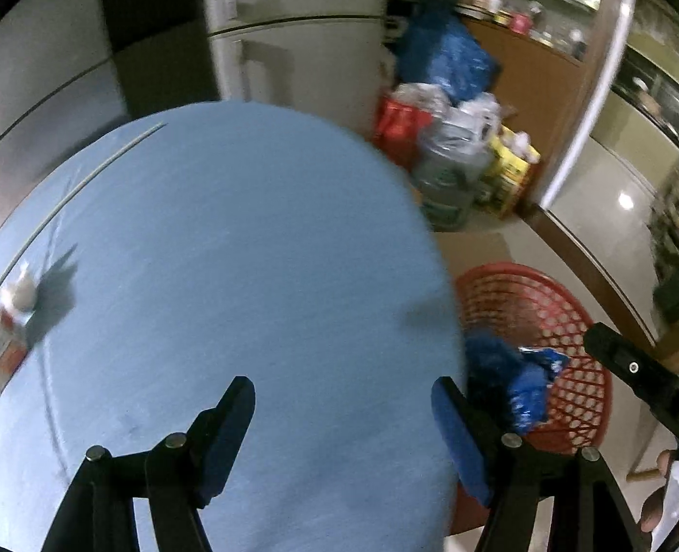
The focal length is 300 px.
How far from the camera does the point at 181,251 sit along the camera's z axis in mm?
237

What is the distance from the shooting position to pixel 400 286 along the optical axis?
0.707 ft

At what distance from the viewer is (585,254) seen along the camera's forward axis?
108.4 cm

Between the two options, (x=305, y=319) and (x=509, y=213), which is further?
(x=509, y=213)

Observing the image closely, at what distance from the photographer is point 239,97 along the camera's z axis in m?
0.652

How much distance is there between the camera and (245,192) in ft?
0.921

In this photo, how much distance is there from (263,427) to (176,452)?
105 mm

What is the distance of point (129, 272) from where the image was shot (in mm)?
224

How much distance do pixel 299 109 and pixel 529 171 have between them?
2.841 ft

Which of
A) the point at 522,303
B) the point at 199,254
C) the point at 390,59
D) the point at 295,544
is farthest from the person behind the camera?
the point at 390,59

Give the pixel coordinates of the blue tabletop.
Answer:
[226, 242]

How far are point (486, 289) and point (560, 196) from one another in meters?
1.606

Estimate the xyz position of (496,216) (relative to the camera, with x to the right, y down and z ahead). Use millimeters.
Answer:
(685, -272, 1162)

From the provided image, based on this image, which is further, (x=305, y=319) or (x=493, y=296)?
(x=493, y=296)

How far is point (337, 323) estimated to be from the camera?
198 millimetres

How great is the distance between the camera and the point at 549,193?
115.5cm

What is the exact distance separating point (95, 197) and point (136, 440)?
1.129 feet

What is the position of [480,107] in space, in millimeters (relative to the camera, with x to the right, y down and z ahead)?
(561, -694, 966)
